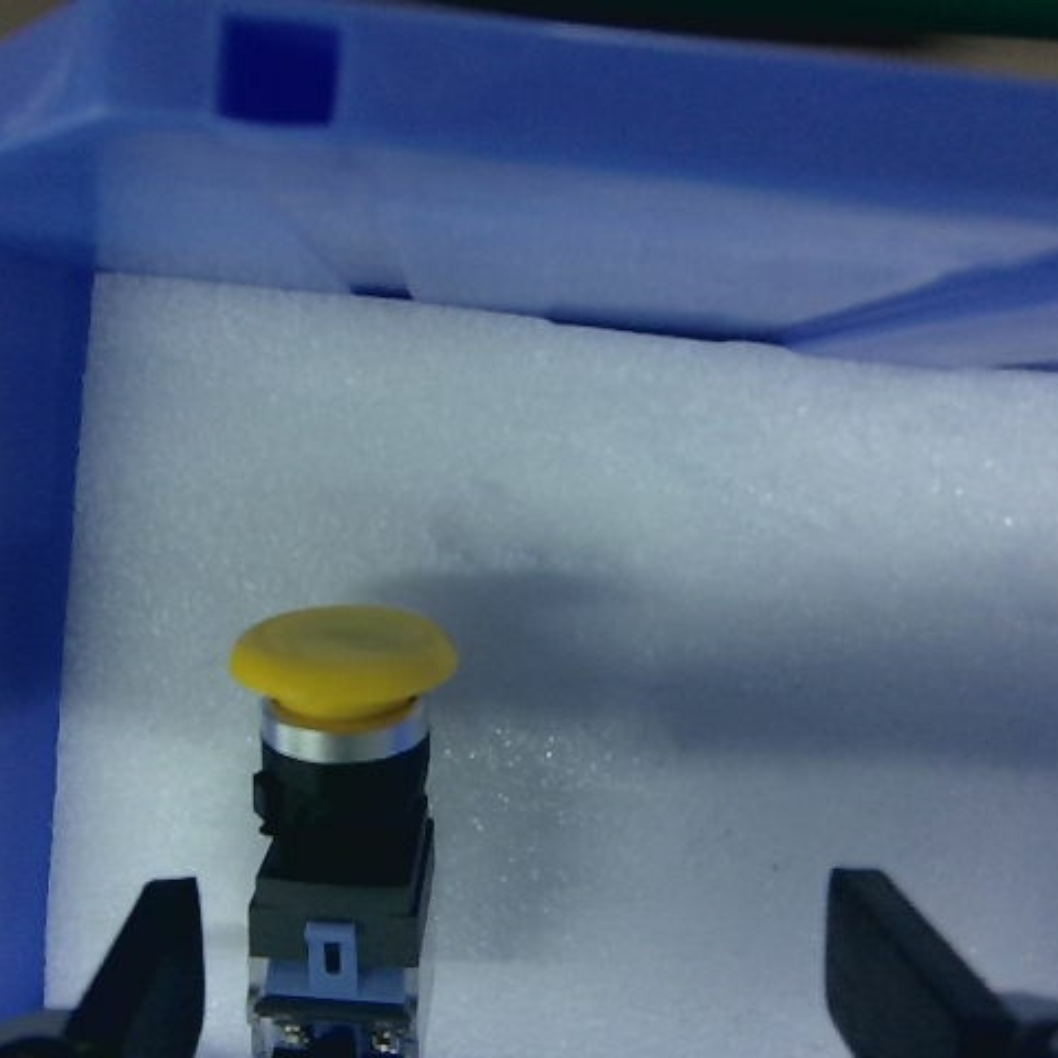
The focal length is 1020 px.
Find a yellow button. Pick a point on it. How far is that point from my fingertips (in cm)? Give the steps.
Where the fingertips would meet: at (505, 898), depth ≈ 16.0 cm
Yellow button: at (340, 666), depth ≈ 16.9 cm
Forward = object depth - fingertip depth = 16.9 - 16.0 = 0.9 cm
Right of the fingertips ≈ -2.7 cm
Down from the fingertips ≈ -3.5 cm
Straight-line distance = √(forward² + right² + down²) = √(0.9² + (-2.7)² + (-3.5)²) = 4.5 cm
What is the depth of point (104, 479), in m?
0.203
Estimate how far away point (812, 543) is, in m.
0.199
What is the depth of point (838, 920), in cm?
14.1
